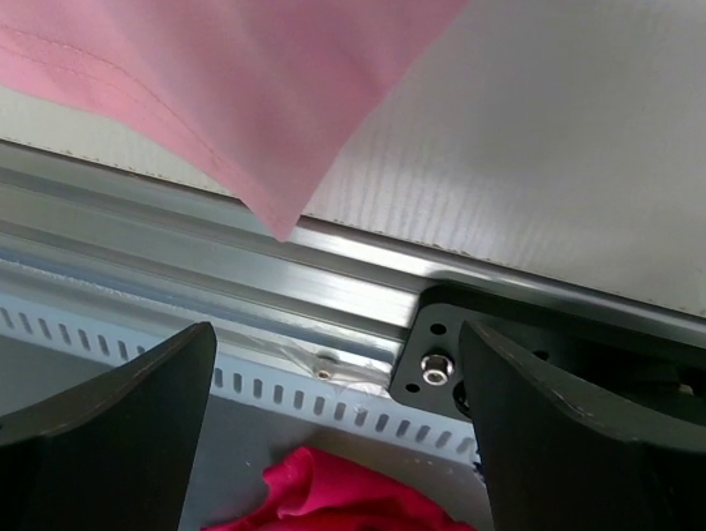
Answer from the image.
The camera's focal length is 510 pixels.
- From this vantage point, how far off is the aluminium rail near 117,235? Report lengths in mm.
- 211 millimetres.
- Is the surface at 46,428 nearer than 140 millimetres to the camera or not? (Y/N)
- Y.
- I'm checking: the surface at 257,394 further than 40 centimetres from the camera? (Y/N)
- N.
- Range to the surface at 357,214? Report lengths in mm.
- 182 millimetres.
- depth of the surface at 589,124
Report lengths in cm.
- 14.5 centimetres.
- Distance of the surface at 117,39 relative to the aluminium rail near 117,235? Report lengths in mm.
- 85 millimetres.
